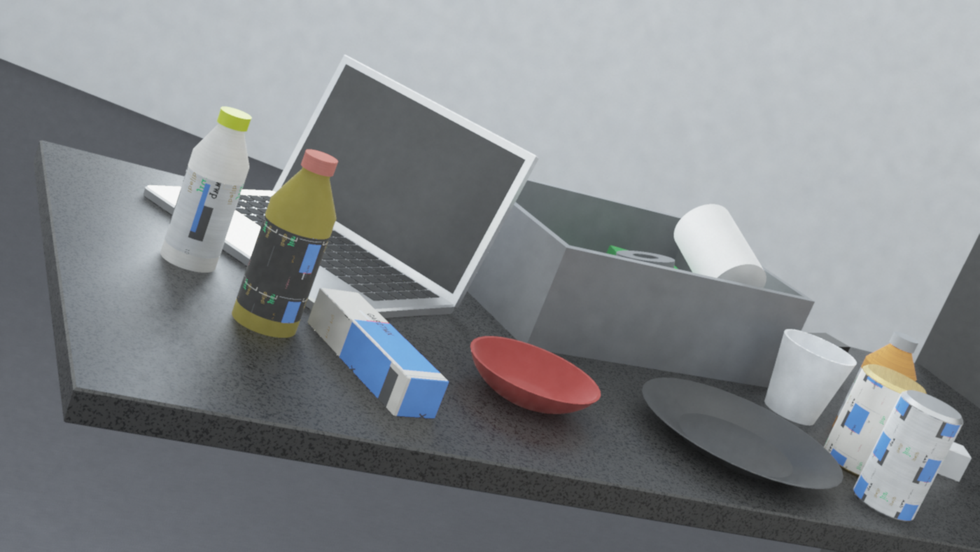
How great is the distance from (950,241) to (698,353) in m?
3.092

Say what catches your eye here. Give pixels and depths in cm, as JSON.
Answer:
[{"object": "bottle", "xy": [288, 250], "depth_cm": 118.0}, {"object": "plate", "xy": [742, 434], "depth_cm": 142.5}]

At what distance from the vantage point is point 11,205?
10.767ft

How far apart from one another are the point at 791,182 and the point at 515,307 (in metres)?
3.083

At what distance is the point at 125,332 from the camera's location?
3.605ft

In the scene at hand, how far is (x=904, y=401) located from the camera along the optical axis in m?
1.348

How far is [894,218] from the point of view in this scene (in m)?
4.376

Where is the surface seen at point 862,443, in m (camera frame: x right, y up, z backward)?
(0.400, -0.180, -1.435)

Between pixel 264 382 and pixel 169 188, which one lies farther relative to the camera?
pixel 169 188

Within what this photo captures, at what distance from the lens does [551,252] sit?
1.429 metres

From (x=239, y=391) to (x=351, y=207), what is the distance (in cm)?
49.8

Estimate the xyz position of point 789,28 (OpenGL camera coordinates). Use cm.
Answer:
(95.2, 78.7, -425.5)

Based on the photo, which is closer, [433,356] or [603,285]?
[433,356]

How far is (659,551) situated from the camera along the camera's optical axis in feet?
9.196

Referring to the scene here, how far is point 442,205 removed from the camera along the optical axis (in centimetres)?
147.9

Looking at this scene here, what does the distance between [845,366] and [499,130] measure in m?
2.982

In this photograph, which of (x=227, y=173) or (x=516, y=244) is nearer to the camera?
(x=227, y=173)

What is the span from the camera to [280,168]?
14.847 feet
